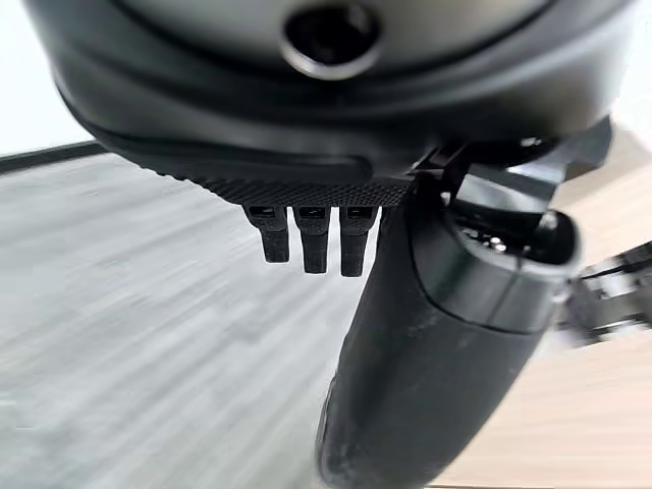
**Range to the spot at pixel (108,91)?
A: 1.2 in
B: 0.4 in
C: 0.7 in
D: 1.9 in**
D: 1.9 in

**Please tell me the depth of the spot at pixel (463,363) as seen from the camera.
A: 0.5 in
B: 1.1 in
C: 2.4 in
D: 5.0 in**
C: 2.4 in

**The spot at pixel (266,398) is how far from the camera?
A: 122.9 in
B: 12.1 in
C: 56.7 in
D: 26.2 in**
D: 26.2 in

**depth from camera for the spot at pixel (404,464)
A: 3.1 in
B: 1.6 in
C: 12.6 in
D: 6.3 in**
A: 3.1 in

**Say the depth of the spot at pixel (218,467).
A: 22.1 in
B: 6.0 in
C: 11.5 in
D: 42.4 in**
A: 22.1 in

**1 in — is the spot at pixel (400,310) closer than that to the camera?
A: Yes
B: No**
B: No

